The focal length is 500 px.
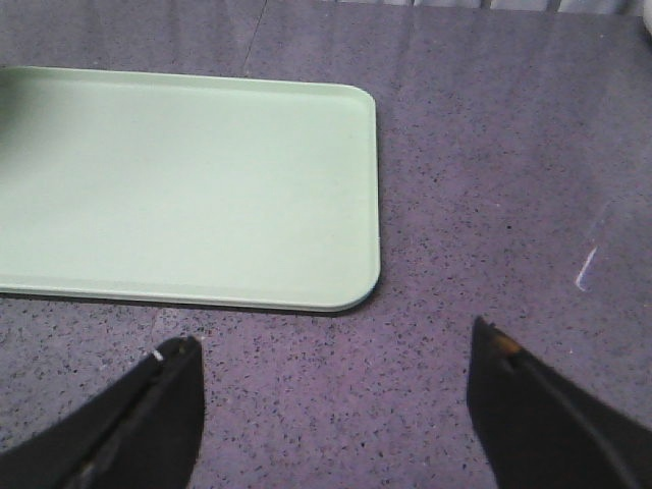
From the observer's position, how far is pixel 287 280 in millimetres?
327

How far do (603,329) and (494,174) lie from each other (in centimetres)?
15.2

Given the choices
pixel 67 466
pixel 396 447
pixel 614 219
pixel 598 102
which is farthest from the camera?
pixel 598 102

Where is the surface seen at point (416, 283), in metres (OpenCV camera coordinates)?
(0.062, 0.034, 0.331)

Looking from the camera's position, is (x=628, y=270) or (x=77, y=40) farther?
(x=77, y=40)

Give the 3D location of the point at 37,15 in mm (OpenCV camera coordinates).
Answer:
(-341, -259, 603)

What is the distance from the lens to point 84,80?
0.491m

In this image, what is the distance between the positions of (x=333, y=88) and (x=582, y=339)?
0.308 metres

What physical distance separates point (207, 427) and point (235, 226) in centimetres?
14.4

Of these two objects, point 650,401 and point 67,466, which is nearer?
point 67,466

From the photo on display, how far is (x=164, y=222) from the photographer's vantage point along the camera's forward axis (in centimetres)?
36.1

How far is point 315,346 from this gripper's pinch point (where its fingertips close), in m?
0.183

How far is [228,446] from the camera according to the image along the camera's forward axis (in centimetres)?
25.6

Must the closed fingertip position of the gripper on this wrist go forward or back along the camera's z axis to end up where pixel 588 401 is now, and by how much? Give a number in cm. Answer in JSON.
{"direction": "back", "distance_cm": 3.5}

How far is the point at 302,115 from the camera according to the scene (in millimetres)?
463

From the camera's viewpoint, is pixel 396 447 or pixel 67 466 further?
pixel 396 447

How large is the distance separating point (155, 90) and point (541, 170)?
0.359 m

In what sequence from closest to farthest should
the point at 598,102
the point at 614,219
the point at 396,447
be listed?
1. the point at 396,447
2. the point at 614,219
3. the point at 598,102

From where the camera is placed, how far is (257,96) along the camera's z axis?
1.584 feet

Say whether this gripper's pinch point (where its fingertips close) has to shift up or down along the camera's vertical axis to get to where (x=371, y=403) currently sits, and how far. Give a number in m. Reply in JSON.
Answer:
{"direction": "down", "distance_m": 0.061}

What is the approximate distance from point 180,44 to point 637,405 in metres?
0.533

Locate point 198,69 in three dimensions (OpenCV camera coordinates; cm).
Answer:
(-13.0, -16.9, 52.4)

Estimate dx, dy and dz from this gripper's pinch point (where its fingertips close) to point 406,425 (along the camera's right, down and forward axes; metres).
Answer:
(0.041, 0.069, 0.149)

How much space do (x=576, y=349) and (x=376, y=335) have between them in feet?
0.386

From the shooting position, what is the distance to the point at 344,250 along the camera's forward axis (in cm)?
34.7

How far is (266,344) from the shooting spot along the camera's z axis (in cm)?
29.7

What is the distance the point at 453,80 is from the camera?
20.44 inches
